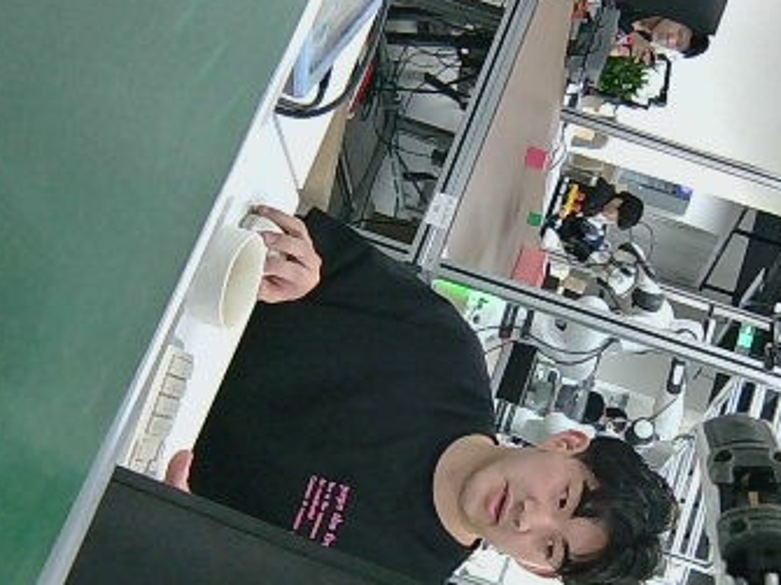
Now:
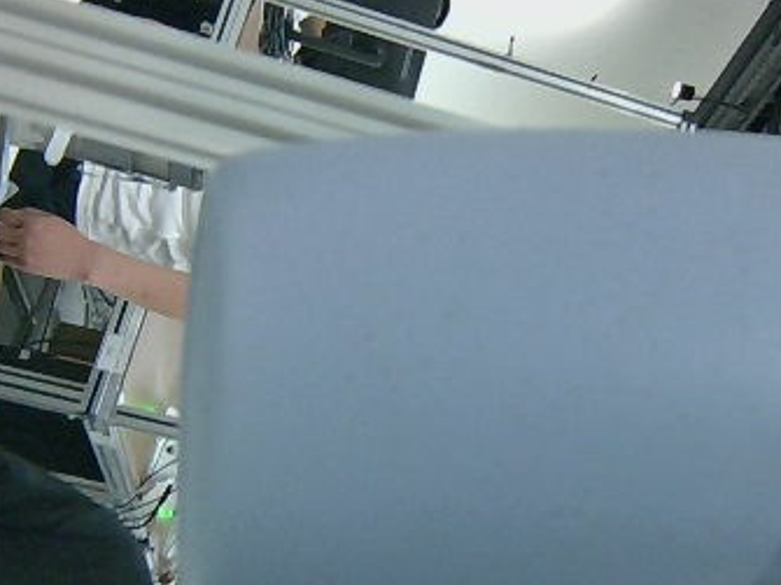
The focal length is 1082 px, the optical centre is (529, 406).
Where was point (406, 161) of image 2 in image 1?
out of view
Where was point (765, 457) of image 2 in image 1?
out of view
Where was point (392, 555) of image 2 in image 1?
out of view
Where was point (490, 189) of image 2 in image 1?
out of view
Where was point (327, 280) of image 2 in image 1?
out of view
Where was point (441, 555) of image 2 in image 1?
out of view
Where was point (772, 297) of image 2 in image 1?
out of view
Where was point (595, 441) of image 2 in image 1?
out of view
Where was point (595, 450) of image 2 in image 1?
out of view
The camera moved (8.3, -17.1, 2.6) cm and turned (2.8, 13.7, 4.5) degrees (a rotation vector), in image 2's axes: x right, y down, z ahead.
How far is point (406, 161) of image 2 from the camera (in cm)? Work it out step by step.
Match in image 1: out of view, so can't triangulate
Depth by eye ~ 10.6 cm
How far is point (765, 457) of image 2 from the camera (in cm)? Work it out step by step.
Match in image 1: out of view, so can't triangulate
Depth by eye ~ 9.8 cm
